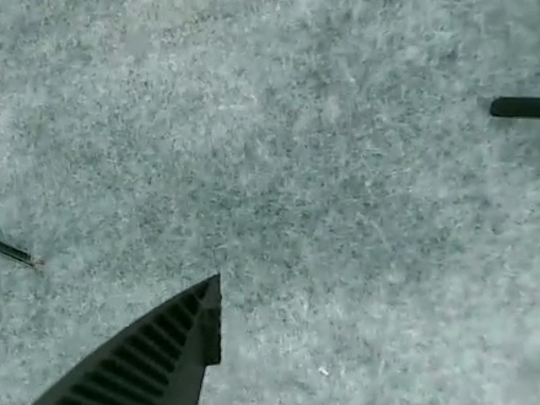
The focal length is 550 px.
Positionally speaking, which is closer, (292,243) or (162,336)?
(162,336)

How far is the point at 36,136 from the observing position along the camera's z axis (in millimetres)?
196

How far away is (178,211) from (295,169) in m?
0.042

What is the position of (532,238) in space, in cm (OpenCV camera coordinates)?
(6.8, 0.9, 14.7)

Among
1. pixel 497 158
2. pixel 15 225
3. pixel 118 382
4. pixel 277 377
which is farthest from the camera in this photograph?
pixel 15 225

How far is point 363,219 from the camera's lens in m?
0.161

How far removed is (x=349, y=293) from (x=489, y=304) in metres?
0.037

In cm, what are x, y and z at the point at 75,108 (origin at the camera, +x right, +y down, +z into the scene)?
(-6.8, -3.3, 19.1)

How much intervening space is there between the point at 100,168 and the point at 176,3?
6.0cm

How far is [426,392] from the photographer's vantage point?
15.6 centimetres

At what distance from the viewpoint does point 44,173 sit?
7.70 inches

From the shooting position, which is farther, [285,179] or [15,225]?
[15,225]

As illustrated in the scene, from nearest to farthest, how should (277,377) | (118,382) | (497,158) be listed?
(118,382) → (497,158) → (277,377)

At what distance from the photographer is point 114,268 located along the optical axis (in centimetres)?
18.9

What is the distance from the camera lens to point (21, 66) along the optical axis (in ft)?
0.647

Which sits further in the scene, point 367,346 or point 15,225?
point 15,225

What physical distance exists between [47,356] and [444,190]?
0.487ft

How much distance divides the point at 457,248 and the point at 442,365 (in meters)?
0.032

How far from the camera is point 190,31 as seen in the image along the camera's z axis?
0.581 ft

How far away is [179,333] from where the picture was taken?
108 mm

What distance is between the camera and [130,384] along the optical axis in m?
0.092

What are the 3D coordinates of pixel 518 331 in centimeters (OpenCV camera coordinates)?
(6.5, 3.4, 14.9)

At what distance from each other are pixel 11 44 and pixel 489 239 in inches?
6.79
